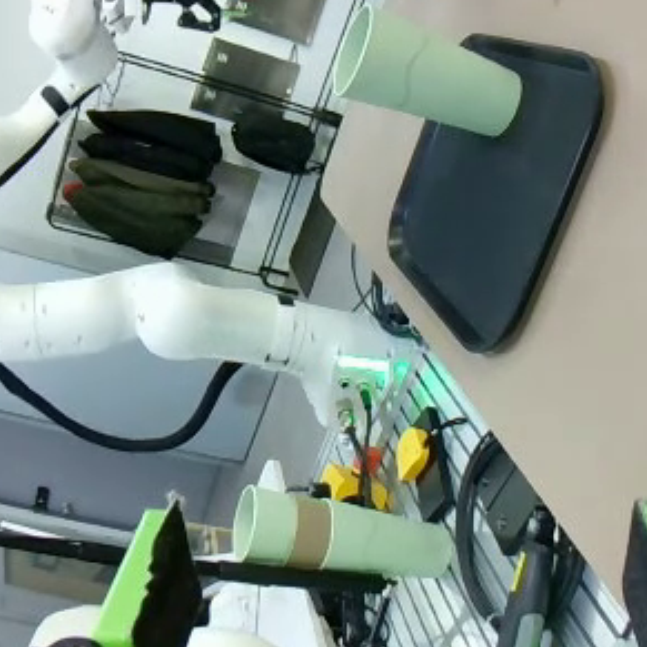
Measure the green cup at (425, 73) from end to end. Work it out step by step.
Actual size ≈ 17.3 cm
Edge pixels: (341, 45), (516, 104)
Size in pixels = √((516 - 341)² + (104 - 45)²) = 185 px
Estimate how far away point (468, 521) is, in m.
0.898
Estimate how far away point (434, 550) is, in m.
0.925
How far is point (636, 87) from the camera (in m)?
0.557
